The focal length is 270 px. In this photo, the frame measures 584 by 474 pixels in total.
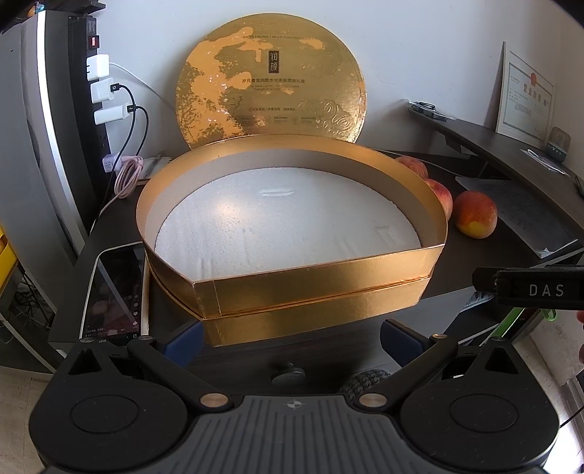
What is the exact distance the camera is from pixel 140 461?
0.034m

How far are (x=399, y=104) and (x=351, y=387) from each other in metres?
0.645

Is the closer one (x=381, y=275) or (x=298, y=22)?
(x=381, y=275)

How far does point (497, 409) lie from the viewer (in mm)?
45

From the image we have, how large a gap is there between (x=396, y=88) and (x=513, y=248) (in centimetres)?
46.0

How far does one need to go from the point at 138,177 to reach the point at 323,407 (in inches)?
19.40

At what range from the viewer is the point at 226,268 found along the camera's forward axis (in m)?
0.286

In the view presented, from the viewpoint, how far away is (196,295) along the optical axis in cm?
18.6

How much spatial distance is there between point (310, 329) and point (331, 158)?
1.036 ft

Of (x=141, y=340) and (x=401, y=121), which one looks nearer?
(x=141, y=340)

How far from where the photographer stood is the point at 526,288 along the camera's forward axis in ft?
0.330

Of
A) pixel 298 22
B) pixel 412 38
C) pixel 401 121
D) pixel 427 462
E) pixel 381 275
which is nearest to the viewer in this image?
pixel 427 462

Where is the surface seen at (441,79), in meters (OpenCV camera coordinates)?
(0.387, -0.475, 0.538)

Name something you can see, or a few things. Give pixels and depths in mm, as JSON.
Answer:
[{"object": "phone", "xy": [112, 291], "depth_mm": 252}]

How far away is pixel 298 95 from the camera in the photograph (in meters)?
0.436

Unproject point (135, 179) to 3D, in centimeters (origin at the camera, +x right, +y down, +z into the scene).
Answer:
(-28.8, -13.7, 41.0)

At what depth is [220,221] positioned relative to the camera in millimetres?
348

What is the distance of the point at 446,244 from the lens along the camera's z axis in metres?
0.368
